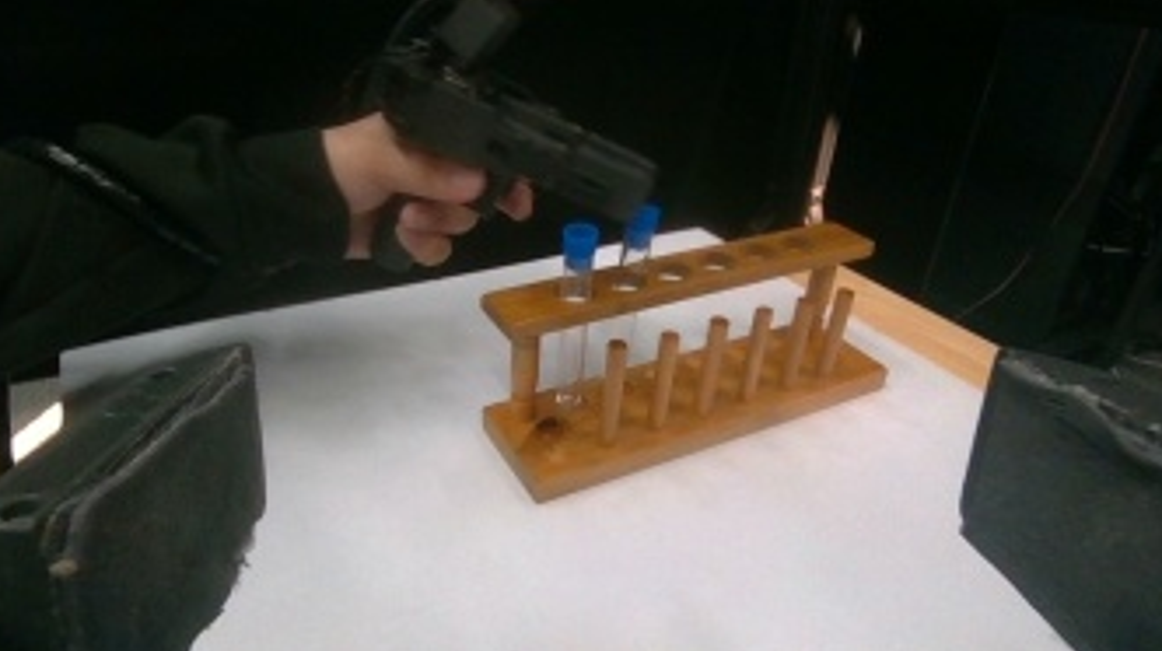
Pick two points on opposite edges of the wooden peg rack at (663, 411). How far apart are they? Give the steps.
Actual span ≈ 19.5 cm
Edges: (511, 397), (846, 327)
Apparent span = sqrt((846 - 511)^2 + (397 - 327)^2) = 342 px
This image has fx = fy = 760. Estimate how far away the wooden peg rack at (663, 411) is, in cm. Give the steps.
Depth = focal length * actual span / apparent span = 760 * 19.5 / 342 = 43.3 cm
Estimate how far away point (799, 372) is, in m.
0.449
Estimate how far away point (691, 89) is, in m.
1.443
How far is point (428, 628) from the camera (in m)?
0.309
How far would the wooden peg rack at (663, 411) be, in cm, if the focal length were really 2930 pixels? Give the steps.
Depth = focal length * actual span / apparent span = 2930 * 19.5 / 342 = 167.1 cm
